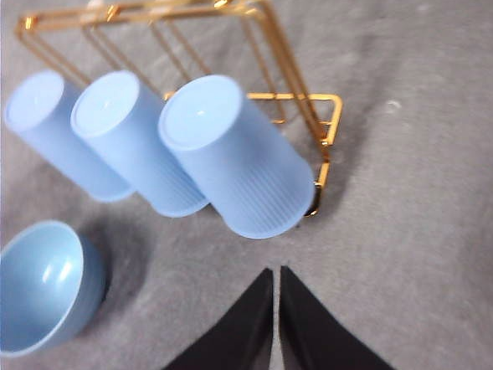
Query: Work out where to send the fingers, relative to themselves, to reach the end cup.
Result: left: 0.02 meters, up: 0.01 meters and forward: 0.11 meters
